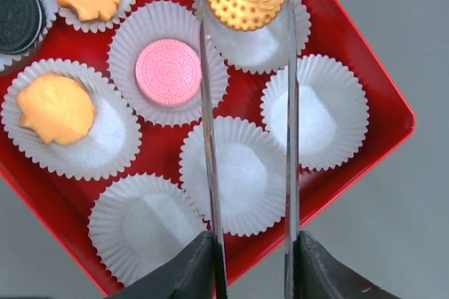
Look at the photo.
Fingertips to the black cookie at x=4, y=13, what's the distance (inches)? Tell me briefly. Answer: Looks like 8.1 in.
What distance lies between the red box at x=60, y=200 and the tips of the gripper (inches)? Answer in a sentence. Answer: The fingertips are 5.2 in from the red box.
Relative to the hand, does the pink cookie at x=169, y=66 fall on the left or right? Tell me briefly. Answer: Easy: left.
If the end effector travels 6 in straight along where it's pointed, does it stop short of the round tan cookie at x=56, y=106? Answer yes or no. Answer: no
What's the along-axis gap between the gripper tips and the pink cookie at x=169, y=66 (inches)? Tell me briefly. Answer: 5.2 in more.
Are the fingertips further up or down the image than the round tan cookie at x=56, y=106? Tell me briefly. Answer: The fingertips are further down in the image.
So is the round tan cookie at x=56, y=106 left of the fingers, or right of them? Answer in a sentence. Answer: I'd say left.
